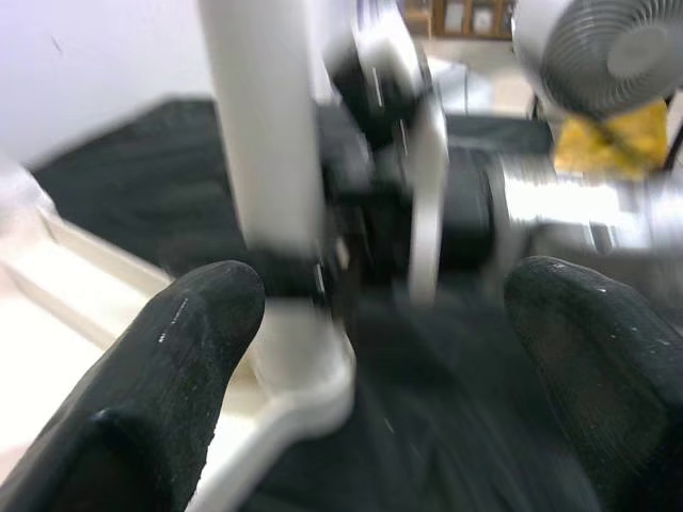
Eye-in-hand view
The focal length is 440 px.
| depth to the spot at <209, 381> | 7 cm. |
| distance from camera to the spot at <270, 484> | 24 cm. |
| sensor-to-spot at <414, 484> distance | 23 cm. |
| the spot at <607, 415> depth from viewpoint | 7 cm. |
